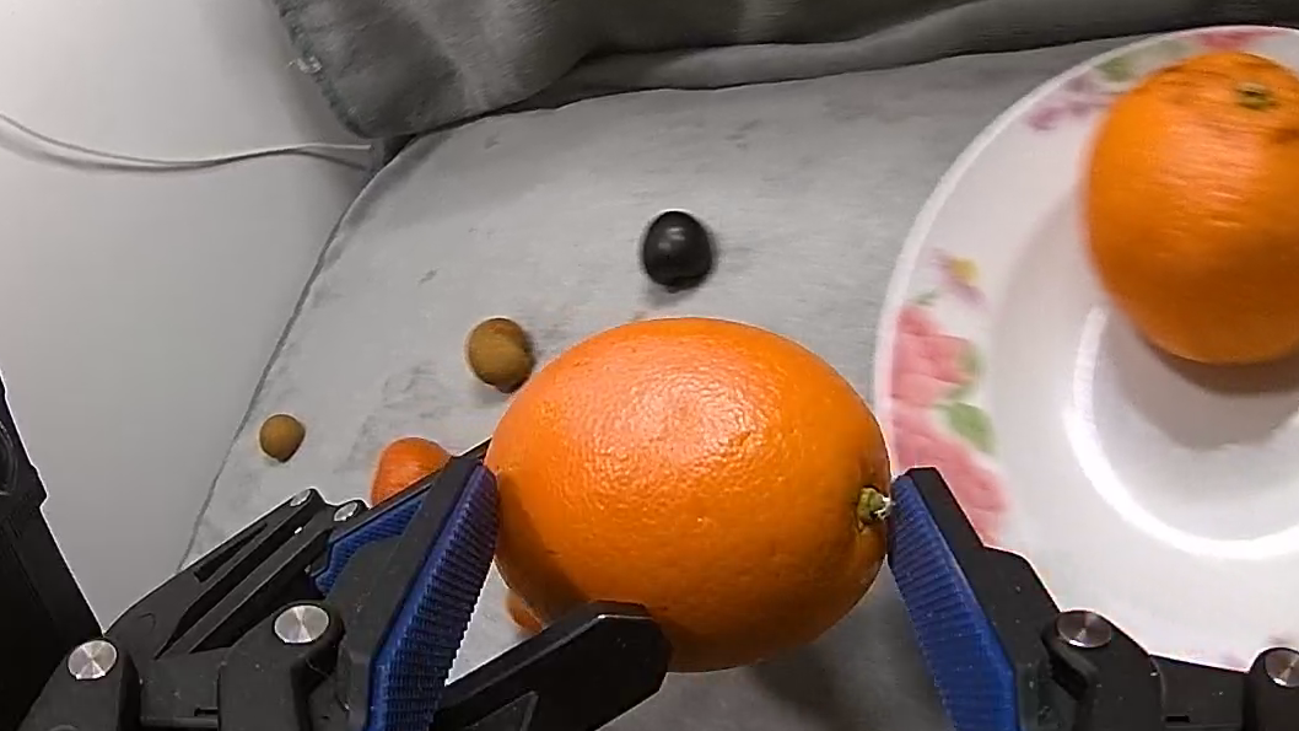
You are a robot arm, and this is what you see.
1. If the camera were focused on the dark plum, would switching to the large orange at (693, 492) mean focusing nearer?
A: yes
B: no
A: yes
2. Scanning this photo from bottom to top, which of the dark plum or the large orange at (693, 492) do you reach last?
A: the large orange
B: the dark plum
B: the dark plum
